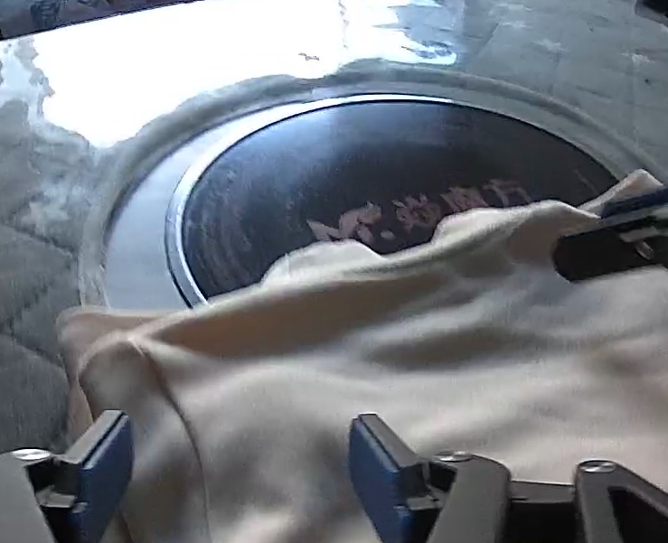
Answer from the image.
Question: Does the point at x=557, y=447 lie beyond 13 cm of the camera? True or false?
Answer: True

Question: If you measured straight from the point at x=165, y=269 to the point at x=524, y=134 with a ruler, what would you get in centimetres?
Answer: 22.3

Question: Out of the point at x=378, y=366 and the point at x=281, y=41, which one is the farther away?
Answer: point at x=281, y=41

